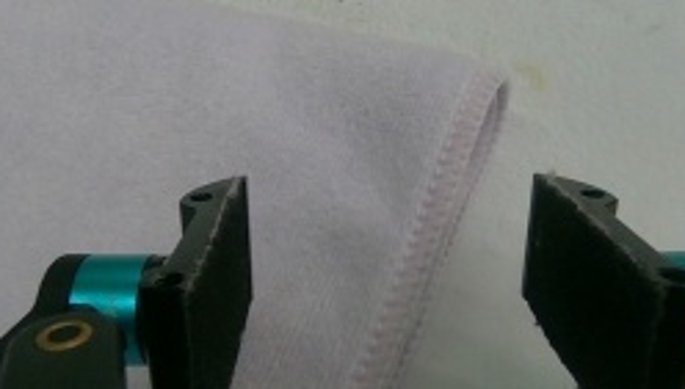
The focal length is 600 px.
Prompt: What's the depth to the surface at [545, 37] (cm)? Roughly is fine. Digits only.
Response: 16

Prompt: how far behind the surface at [678, 313], depth-wise, is the surface at [255, 4] (cm)? Roughly is fine. Digits only.
Response: 11

Prompt: What is the distance between the camera and the surface at [418, 177] (cm)? Roughly is fine. Digits only.
Response: 14

Prompt: What's the distance from my viewpoint to the surface at [178, 108] (cm)? Roughly is fine. Digits only.
Response: 16

Prompt: Of the two, the surface at [506, 117] and the surface at [75, 64], which one is farther back?
Response: surface at [75, 64]

Prompt: Measure the straight-line distance from the surface at [506, 117] to the surface at [678, 313]. Measure in cm. Roughly is fine. Digits only.
Response: 9

